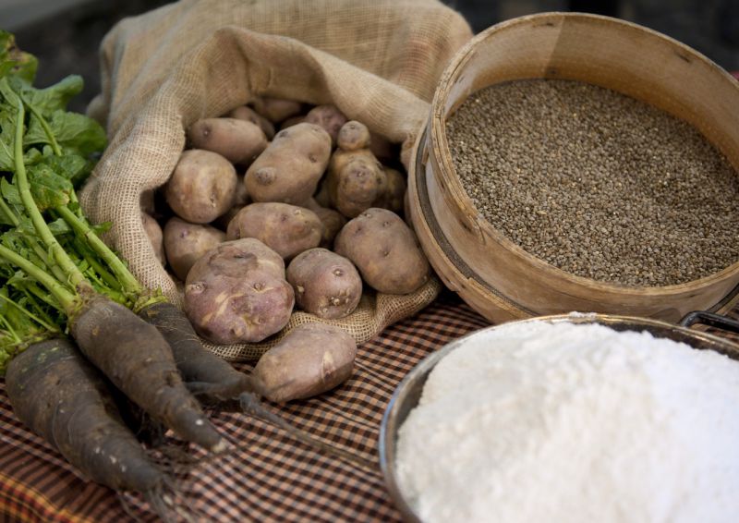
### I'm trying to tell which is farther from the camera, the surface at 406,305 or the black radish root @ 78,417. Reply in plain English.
The surface at 406,305 is further.

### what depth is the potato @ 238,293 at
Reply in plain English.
Estimated at 89.1 cm.

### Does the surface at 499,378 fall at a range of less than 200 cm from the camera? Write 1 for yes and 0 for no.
1

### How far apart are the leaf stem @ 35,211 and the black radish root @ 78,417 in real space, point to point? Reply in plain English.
Somewhere around 19.4 cm.

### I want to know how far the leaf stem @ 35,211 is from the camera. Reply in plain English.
Its depth is about 88.3 cm.

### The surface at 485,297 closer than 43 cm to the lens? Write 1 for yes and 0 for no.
0

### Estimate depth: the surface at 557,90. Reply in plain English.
The surface at 557,90 sits about 103.4 cm away.

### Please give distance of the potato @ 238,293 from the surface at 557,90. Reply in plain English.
About 37.7 cm.

